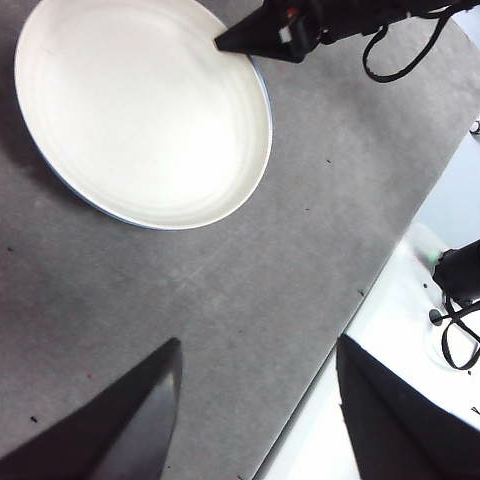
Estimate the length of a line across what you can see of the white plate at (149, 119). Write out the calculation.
Real size ≈ 21.1 cm
Edge pixels: (23, 114), (269, 114)
Size in the image = 269 − 23 = 246 px
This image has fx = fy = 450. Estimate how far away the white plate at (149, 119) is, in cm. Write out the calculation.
Depth = focal length × real size / size in the image = 450 × 21.1 / 246 = 38.6 cm
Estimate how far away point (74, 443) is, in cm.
7.4
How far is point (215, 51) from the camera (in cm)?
43.4
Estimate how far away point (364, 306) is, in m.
0.476
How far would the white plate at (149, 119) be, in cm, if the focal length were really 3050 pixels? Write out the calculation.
Depth = focal length × real size / size in the image = 3050 × 21.1 / 246 = 261.6 cm
